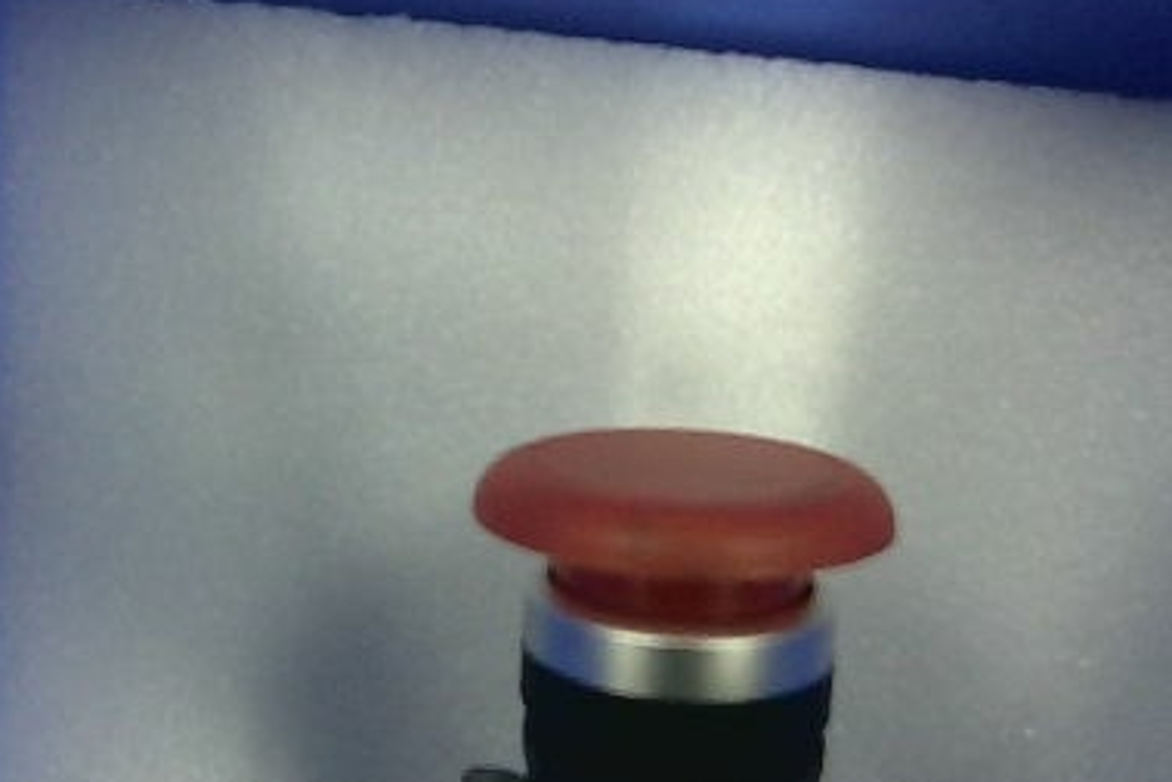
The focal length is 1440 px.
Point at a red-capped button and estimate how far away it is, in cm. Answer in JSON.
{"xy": [703, 530], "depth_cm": 13.0}
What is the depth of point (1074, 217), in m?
0.16
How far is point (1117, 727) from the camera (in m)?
0.17
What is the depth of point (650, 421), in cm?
16.5
